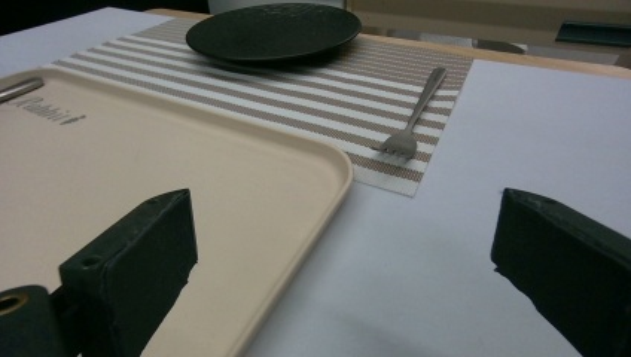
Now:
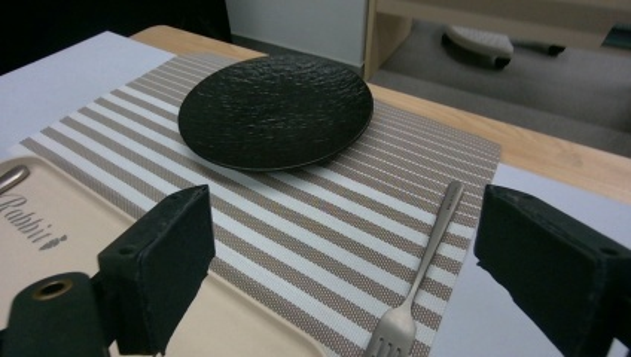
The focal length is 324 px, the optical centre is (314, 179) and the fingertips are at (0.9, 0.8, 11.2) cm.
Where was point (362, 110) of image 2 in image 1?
[350, 28]
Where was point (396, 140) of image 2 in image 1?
[382, 52]
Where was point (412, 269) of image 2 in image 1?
[407, 115]
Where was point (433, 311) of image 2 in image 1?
[430, 135]
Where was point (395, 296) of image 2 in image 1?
[395, 130]
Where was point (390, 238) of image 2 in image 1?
[385, 100]
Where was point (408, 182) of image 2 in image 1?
[397, 72]
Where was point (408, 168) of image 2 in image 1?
[395, 65]
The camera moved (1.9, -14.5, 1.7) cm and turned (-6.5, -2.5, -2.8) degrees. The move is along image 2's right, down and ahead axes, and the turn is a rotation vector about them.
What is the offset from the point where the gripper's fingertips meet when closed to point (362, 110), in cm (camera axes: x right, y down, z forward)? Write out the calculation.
In image 1: (350, 28)
Lens distortion: small
Corrected for the turn = (350, 28) rotated by (6.5, 2.5, 2.8) degrees = (376, -18)
Parallax in y = -18 - 110 = -128 px
Pixels from centre = -18 - 179 = -197 px
Depth = (focal length · move down - pixels from centre · move ahead) / parallax = (324 · (-14.5) - (-197) · 1.7) / (-128) = (-4698 - (-334.9)) / (-128) = -4363.1 / (-128) = 34.1 cm
Right of the camera = (x - centre x) · depth / focal length = (362 - 314) · 34.1 / 324 = 5.1 cm
Down from the camera = (y - centre y) · depth / focal length = (110 - 179) · 34.1 / 324 = -7.3 cm
Offset = (right, down, depth) - fingertips = (5.1, -7.3, 34.1) - (0.9, 0.8, 11.2) = (4.2, -8.1, 22.9) cm
Between the fingers? no
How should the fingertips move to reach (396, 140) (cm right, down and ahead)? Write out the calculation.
In image 1: (382, 52)
Lens distortion: small
Corrected for the turn = (382, 52) rotated by (6.5, 2.5, 2.8) degrees = (408, 10)
Parallax in y = 10 - 140 = -130 px
Pixels from centre = 10 - 179 = -169 px
Depth = (focal length · move down - pixels from centre · move ahead) / parallax = (324 · (-14.5) - (-169) · 1.7) / (-130) = (-4698 - (-287.3)) / (-130) = -4410.7 / (-130) = 33.9 cm
Right of the camera = (x - centre x) · depth / focal length = (396 - 314) · 33.9 / 324 = 8.6 cm
Down from the camera = (y - centre y) · depth / focal length = (140 - 179) · 33.9 / 324 = -4.1 cm
Offset = (right, down, depth) - fingertips = (8.6, -4.1, 33.9) - (0.9, 0.8, 11.2) = (7.7, -4.9, 22.7) cm
Between the fingers? no
